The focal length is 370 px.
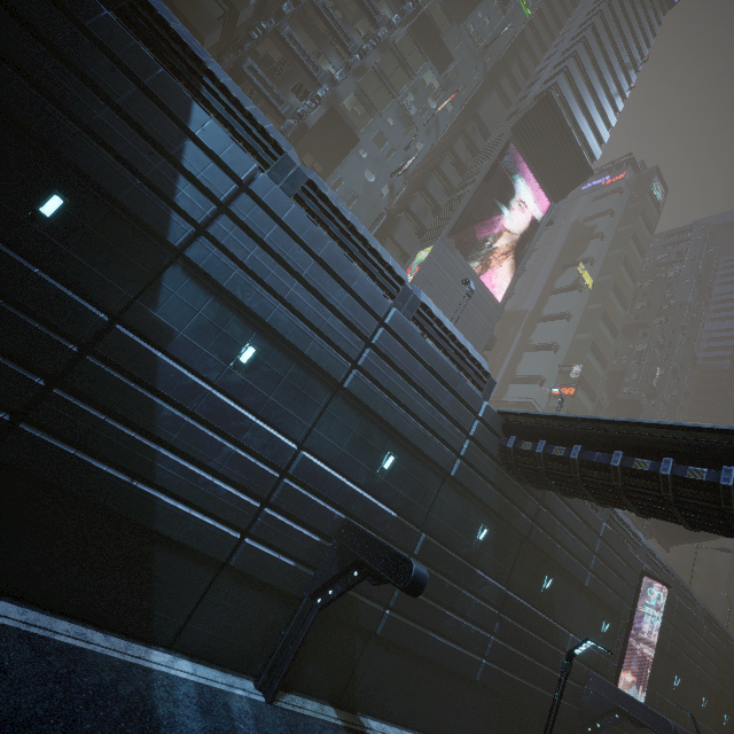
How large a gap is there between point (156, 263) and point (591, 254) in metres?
67.2

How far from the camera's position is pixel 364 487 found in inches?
506

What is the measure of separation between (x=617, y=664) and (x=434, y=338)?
23.2 m

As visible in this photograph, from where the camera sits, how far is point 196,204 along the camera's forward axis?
32.4ft

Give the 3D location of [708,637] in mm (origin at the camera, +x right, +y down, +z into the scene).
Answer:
(26118, 20675, 28094)

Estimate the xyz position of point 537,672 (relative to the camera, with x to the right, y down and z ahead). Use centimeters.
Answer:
(785, 1409, 1692)

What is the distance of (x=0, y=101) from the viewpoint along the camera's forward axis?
311 inches

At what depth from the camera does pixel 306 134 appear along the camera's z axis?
2728 cm

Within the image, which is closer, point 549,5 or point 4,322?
point 4,322

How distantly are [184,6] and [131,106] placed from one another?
15805 mm

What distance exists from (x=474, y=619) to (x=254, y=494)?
432 inches

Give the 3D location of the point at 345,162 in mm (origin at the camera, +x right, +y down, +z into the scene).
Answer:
(-1570, -15148, 27156)

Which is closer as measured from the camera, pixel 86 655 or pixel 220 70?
pixel 86 655

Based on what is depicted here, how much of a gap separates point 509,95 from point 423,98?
610 inches

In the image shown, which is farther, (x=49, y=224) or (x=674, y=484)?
(x=674, y=484)

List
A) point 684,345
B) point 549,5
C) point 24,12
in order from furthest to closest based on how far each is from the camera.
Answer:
point 684,345
point 549,5
point 24,12

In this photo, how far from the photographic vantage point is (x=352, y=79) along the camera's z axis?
2773 centimetres

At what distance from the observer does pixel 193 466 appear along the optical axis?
9.69m

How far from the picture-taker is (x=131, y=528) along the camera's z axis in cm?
904

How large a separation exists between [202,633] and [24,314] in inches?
354

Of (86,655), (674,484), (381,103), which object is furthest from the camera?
(381,103)

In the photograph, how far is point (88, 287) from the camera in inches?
345

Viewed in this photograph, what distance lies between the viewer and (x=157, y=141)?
9.45m
